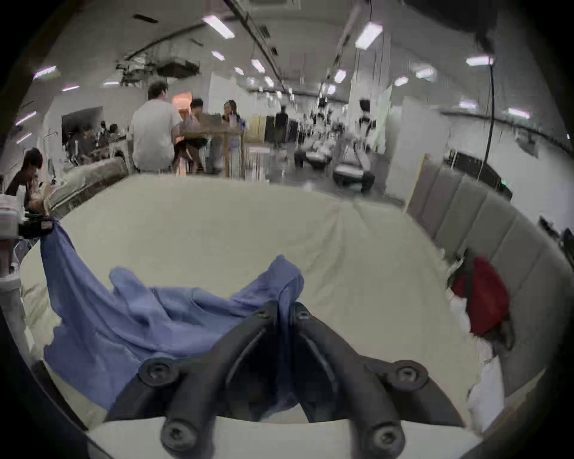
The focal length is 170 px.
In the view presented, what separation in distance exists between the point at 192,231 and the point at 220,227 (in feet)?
0.298

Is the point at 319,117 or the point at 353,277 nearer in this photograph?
the point at 353,277

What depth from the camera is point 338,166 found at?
2.645 meters

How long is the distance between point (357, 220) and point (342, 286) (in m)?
0.386

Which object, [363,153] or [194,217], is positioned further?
[363,153]

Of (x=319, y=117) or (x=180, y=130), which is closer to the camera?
(x=180, y=130)

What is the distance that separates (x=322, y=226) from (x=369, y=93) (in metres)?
5.793

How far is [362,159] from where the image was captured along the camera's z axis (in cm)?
247.7

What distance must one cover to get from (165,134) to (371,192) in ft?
10.060

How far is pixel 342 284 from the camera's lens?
0.388 meters

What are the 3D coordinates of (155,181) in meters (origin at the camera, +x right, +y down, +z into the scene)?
(-0.812, -0.295, 0.816)

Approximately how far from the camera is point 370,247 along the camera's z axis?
20.86 inches

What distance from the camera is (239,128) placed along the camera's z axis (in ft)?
5.883

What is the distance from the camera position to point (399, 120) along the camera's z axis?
200.9 cm

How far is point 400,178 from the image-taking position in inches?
94.05

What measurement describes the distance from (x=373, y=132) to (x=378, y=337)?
115.81 inches

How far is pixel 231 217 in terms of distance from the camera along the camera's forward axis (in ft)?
1.897

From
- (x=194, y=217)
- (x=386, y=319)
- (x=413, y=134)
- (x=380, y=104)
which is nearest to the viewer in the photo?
(x=386, y=319)

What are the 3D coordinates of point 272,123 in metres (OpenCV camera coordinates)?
(-0.619, -4.461, 6.224)

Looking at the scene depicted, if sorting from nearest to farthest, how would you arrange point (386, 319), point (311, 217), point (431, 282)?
1. point (386, 319)
2. point (431, 282)
3. point (311, 217)

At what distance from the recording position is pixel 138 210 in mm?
535

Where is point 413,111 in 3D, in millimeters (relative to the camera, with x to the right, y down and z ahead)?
(2009, -1871, 1753)

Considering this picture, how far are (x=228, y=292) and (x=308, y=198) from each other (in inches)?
23.79
